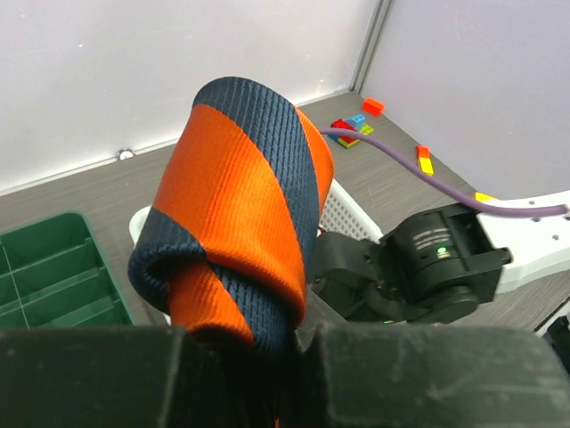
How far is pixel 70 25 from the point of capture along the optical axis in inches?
23.18

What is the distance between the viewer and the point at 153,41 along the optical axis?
2.257 feet

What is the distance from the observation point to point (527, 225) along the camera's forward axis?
0.299 metres

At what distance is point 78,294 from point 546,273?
561mm

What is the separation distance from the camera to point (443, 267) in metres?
0.291

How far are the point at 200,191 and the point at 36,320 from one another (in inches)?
23.11

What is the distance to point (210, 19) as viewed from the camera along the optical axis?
2.375 feet

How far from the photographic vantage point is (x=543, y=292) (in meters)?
0.737

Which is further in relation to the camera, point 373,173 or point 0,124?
point 373,173

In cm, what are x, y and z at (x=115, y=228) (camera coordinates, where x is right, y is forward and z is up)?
(-30.3, 67.4, -2.6)

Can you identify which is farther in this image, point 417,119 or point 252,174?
point 417,119

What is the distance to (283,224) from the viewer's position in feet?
0.235

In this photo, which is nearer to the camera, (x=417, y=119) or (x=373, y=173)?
(x=373, y=173)

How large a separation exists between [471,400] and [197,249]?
4.5 cm

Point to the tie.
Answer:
(245, 209)

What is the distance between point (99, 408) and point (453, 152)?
103.1cm

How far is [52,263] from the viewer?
55.6 cm

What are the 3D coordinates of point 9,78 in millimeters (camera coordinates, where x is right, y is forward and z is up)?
(-435, 585, 214)
